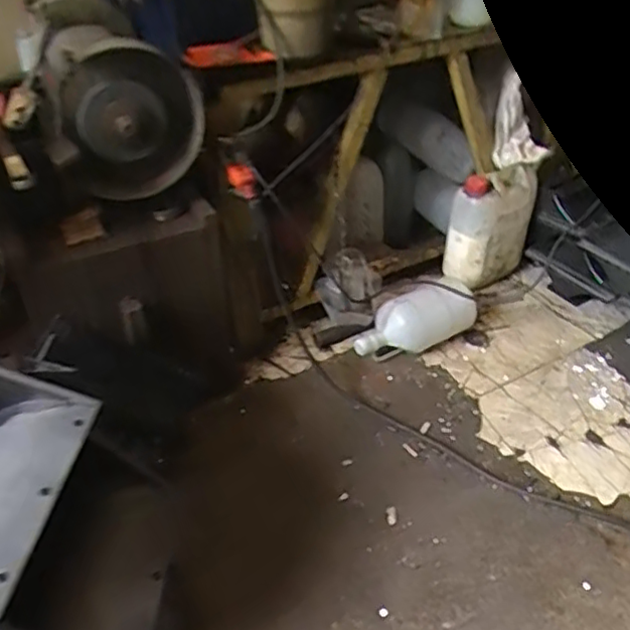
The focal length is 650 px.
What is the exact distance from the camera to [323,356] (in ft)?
4.448

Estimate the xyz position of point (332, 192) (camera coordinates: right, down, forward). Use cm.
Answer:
(3.5, -24.2, 128.8)

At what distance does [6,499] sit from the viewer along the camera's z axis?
1.973 ft

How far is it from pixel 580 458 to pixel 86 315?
855 mm

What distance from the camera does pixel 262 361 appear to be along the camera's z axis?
1.341 m

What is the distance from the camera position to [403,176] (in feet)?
5.401

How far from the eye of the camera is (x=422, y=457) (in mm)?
1116

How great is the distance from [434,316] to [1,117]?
0.859 meters

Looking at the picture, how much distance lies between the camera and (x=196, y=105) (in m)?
1.009

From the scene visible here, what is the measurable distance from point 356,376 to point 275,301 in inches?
8.93

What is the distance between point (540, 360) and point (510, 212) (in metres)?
0.337

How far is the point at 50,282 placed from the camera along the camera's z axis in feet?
3.159

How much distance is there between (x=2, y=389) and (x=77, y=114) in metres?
0.448

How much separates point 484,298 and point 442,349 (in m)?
0.201

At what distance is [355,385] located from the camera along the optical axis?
125.3 centimetres

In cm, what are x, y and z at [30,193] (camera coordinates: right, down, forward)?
(-41.2, -17.6, 94.1)

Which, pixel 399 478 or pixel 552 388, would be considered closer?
pixel 399 478

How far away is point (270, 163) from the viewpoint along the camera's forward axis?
1680 millimetres

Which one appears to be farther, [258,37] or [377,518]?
[258,37]

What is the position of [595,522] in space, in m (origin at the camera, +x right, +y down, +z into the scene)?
(0.434, 0.322, 1.007)

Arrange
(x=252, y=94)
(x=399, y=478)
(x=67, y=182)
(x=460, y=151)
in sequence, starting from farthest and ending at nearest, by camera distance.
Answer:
(x=460, y=151), (x=252, y=94), (x=399, y=478), (x=67, y=182)

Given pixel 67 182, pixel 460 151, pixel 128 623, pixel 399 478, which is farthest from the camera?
pixel 460 151

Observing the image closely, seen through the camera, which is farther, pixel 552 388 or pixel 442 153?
pixel 442 153
